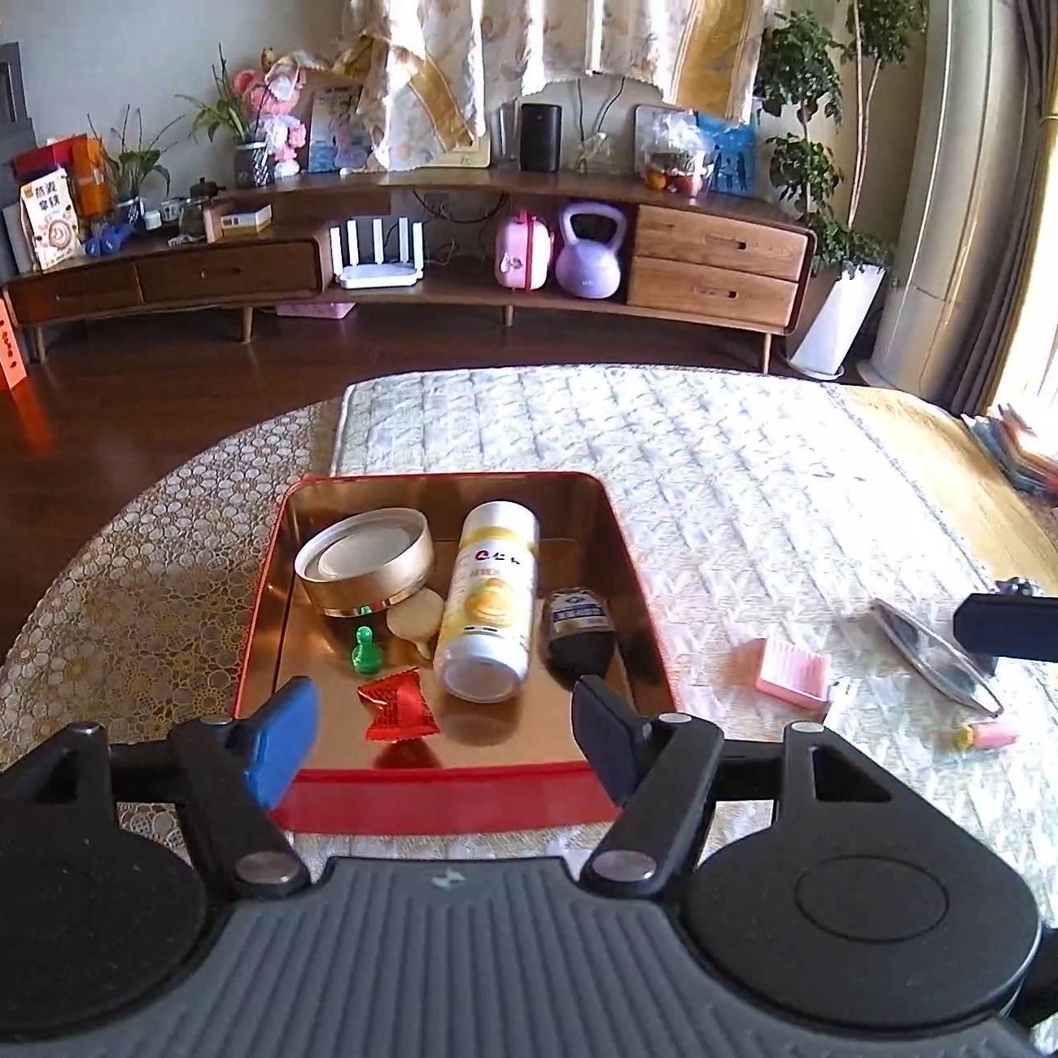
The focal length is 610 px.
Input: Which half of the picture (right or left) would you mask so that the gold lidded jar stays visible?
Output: right
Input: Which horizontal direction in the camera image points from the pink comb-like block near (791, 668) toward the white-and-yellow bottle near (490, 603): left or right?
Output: left
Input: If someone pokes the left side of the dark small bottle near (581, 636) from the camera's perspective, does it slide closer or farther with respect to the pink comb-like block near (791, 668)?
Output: closer
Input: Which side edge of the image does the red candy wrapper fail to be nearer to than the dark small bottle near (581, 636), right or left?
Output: right
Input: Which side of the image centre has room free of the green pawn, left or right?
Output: right
